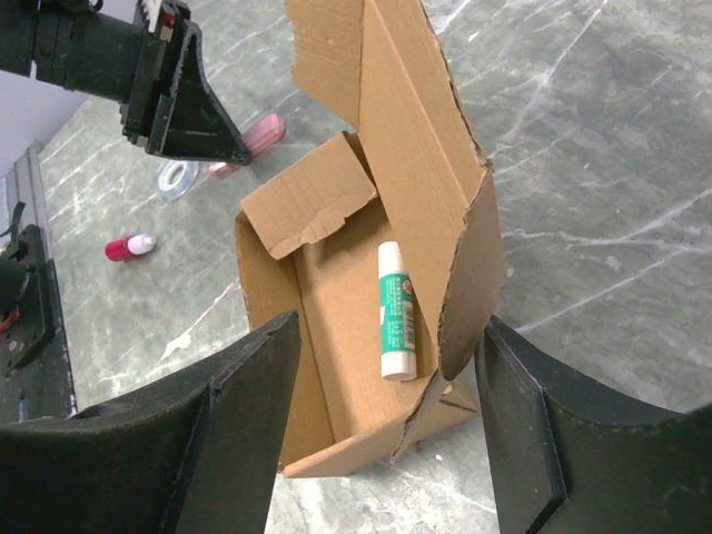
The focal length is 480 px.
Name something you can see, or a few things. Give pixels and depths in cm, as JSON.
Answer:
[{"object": "box", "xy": [371, 256], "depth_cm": 32.6}]

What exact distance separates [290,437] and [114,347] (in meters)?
0.26

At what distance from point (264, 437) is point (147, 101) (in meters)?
0.32

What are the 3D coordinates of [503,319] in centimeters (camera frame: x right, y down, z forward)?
(8.1, 2.9, 25.9)

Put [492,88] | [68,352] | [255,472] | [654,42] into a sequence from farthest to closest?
1. [68,352]
2. [492,88]
3. [654,42]
4. [255,472]

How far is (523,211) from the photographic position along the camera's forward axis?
0.907 feet

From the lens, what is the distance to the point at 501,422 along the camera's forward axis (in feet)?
0.34

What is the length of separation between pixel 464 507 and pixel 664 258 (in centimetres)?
15.9

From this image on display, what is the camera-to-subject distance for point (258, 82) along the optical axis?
491 millimetres

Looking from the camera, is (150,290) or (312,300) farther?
(150,290)

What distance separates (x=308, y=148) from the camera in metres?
0.41

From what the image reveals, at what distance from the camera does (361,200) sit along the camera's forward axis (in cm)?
30.8

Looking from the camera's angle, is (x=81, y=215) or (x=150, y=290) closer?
(x=150, y=290)

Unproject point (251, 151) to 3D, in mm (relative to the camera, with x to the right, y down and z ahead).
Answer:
(-91, -102, 439)

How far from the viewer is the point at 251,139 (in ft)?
1.45

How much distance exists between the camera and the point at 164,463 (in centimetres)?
6.9

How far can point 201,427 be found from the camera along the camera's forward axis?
0.267 ft

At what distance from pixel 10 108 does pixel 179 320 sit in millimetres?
523
